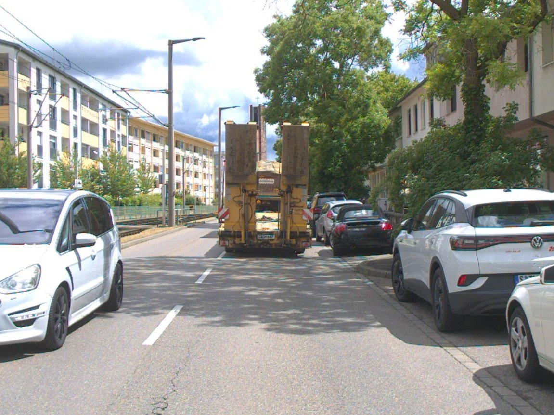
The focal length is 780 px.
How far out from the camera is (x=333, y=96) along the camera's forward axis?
45101mm

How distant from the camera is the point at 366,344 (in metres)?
8.45

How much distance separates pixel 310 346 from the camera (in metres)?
8.29

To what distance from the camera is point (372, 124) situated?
45.8 meters

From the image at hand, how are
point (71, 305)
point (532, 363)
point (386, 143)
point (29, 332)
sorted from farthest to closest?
point (386, 143) > point (71, 305) > point (29, 332) > point (532, 363)

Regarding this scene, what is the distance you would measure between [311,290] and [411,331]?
4241 mm

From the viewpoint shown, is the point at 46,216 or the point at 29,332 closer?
the point at 29,332

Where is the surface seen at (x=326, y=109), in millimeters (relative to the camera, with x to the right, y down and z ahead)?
(2725, -5197, 43141)

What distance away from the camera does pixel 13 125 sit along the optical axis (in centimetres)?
6389

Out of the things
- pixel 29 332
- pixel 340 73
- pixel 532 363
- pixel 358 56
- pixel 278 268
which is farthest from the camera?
pixel 358 56

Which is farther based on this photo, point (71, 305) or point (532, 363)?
point (71, 305)

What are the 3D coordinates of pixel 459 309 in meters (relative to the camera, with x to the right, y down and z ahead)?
(2.07, 1.11, 8.81)

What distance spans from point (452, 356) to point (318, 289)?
5913 mm

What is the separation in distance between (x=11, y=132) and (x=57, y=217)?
5804 centimetres

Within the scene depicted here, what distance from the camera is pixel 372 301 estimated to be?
39.2 feet

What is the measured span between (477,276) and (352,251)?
46.6 feet

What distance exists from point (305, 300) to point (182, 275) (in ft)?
14.9

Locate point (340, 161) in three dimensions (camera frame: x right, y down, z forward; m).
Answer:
(3.75, -2.62, 46.29)

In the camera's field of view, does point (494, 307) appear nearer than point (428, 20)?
Yes

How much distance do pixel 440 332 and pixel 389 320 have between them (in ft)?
2.99

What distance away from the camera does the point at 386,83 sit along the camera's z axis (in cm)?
6745

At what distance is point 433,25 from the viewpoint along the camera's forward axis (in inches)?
795

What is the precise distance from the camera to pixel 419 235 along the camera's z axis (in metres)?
10.7
